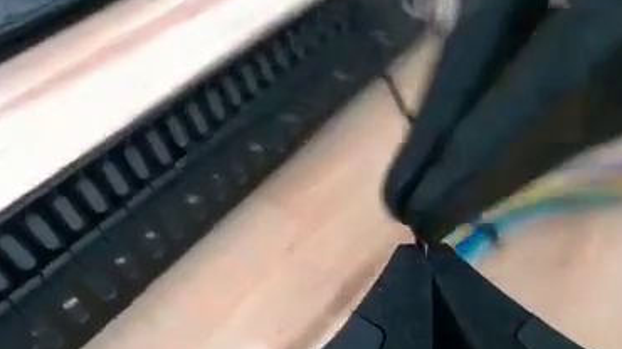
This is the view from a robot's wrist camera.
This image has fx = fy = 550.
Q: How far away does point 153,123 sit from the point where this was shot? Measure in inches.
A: ~12.4 inches
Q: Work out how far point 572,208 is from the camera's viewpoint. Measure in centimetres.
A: ~26.3 centimetres
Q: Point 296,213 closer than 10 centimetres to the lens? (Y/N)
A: N
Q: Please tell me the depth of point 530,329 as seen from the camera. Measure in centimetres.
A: ~6.7 centimetres
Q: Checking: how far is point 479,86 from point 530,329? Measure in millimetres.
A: ~50 millimetres
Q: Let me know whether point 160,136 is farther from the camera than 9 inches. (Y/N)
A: Y
